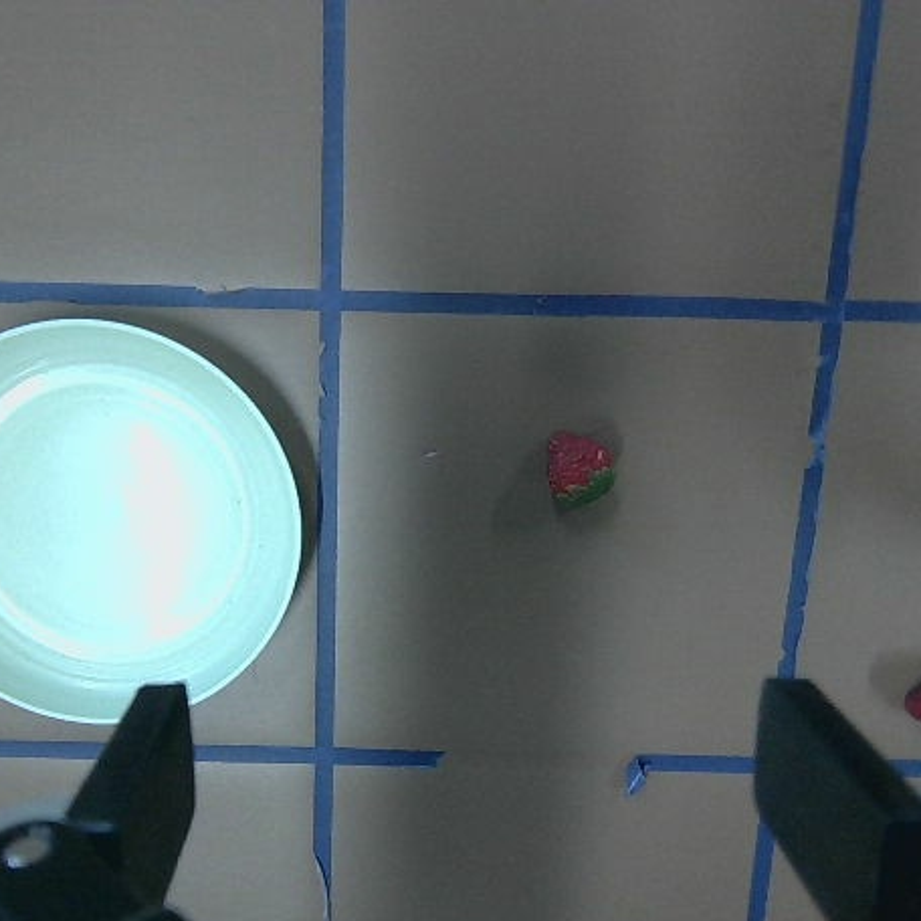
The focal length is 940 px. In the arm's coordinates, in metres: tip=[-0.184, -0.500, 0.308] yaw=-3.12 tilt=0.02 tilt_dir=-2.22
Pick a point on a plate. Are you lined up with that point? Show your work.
Plate: pixel (93, 520)
Spot straight below the gripper: (432, 443)
Gap right in the image ~ -0.168 m
Gap up in the image ~ -0.035 m
Image right, in the arm's axes = (cos(yaw), sin(yaw)) = (cos(-3.12), sin(-3.12)) = (-1.000, -0.022)
Image up, in the arm's axes = (-sin(yaw), cos(yaw)) = (0.022, -1.000)
Move = gap right * image right + gap up * image up = -0.168 * (-1.000, -0.022) + (-0.035) * (0.022, -1.000) = (0.167, 0.039) m
Goal = tip + move = (-0.184, -0.500) + (0.167, 0.039) = (-0.017, -0.461) m
Distance to move = sqrt(0.167**2 + 0.039**2) = 0.171 m
Lined up (within 0.02 m)? 0.171 >= 0.02, so no
